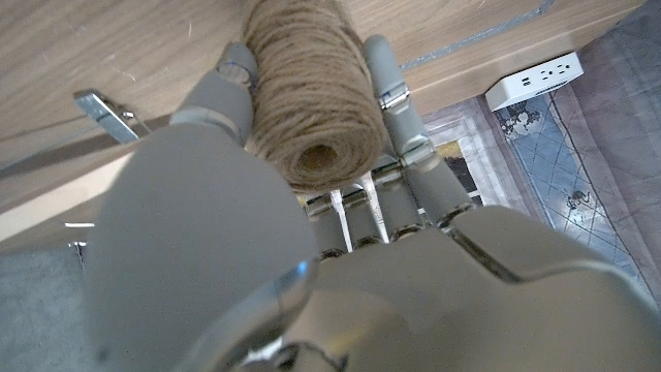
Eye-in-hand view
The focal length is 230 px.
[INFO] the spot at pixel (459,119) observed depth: 21.8 inches
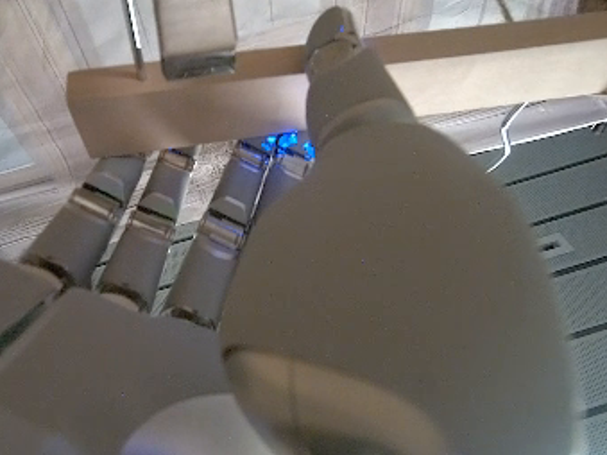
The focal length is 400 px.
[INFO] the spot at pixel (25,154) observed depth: 24.3 inches
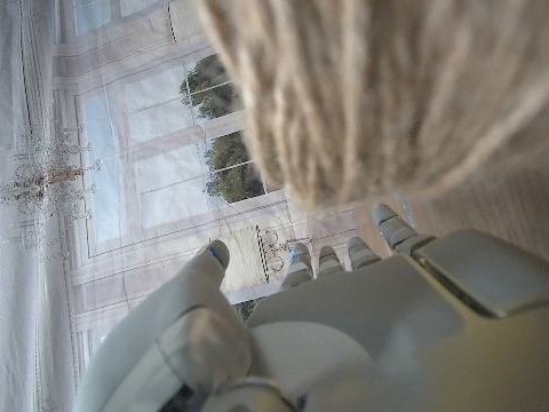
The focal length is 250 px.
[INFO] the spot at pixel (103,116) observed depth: 25.2 inches
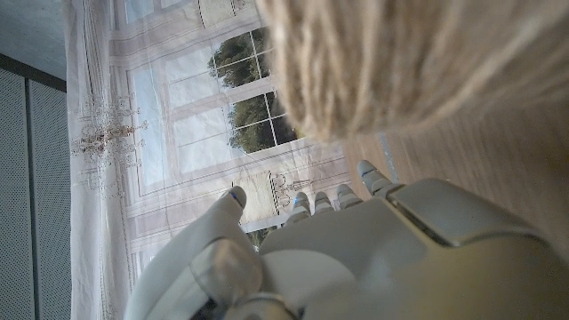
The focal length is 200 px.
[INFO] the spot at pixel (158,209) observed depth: 22.2 inches
